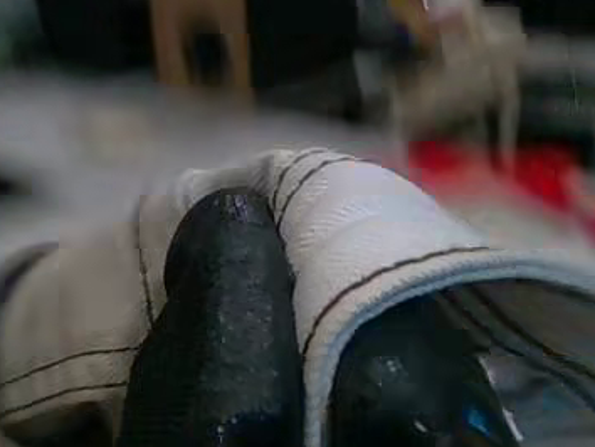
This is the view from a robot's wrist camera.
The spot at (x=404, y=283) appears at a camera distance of 63 millimeters.
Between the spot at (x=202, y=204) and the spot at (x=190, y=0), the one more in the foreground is the spot at (x=202, y=204).
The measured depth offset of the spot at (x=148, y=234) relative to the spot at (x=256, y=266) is 43 millimeters.
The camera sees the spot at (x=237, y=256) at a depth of 72 millimeters.
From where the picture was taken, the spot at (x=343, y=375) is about 59 millimeters away.
